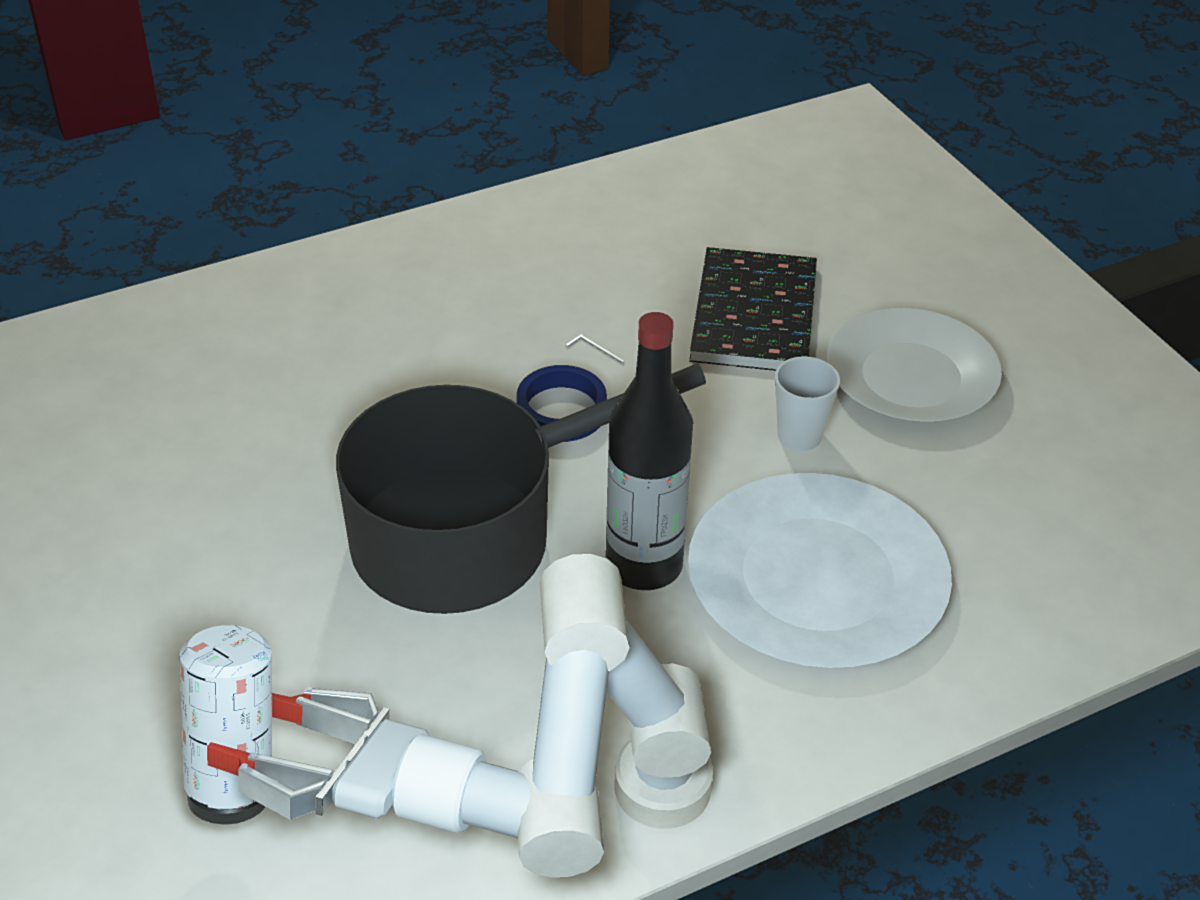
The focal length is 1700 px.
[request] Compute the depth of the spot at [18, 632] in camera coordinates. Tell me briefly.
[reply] Close to 5.2 ft.
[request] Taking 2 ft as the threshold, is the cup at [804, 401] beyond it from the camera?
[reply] yes
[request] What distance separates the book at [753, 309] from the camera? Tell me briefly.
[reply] Looks like 6.3 ft.
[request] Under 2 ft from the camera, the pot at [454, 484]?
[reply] no
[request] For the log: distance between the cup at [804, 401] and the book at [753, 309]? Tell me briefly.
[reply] Estimated: 0.8 ft.
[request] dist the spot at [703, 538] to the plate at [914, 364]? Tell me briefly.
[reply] Roughly 1.2 ft in a straight line.
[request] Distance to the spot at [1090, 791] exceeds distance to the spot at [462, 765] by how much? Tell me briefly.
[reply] Around 3.1 ft deeper.
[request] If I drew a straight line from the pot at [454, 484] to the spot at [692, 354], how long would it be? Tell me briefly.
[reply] Best guess: 1.1 ft.
